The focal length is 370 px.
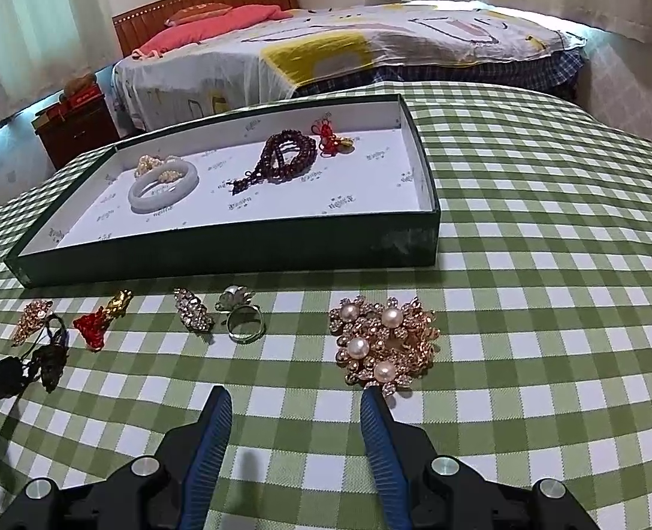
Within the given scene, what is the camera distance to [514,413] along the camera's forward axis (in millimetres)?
127

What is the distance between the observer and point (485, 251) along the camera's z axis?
20.0cm

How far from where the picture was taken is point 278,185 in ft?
0.94

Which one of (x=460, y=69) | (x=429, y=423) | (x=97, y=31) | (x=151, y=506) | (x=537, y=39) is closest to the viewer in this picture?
(x=151, y=506)

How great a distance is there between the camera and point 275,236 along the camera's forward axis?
0.623 feet

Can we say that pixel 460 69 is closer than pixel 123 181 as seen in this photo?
No

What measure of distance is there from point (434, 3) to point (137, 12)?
71.90 inches

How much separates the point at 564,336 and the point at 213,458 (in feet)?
0.53

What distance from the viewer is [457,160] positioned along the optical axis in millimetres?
286

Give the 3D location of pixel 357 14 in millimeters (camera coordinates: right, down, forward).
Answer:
(149, -1034, 1262)

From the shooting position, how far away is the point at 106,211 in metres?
0.32

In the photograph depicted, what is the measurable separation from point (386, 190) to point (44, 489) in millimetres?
251

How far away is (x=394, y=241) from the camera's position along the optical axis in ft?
0.61

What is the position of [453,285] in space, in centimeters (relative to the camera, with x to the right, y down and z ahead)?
(6.6, 1.0, 18.4)

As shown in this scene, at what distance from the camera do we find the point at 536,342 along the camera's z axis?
5.92 inches

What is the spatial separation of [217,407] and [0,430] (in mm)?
176

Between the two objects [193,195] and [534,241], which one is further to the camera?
[193,195]

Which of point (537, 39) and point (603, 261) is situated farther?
point (537, 39)

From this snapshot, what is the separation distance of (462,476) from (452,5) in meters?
1.99

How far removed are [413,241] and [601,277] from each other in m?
0.12

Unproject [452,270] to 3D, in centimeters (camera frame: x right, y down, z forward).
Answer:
(6.9, 0.2, 19.2)

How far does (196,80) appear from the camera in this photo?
79.2 cm

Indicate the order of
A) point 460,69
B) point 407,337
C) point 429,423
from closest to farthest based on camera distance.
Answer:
1. point 429,423
2. point 407,337
3. point 460,69
